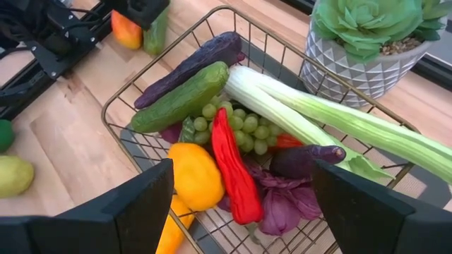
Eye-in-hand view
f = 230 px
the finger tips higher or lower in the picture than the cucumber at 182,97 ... lower
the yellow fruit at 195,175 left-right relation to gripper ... left
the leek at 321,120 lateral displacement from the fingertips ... 87 mm to the right
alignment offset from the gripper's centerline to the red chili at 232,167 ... 2 mm to the left, 68 mm down
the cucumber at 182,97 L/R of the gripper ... left
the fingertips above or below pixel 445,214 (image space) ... above
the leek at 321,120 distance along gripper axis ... 121 mm
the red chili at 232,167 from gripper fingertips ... 137 mm
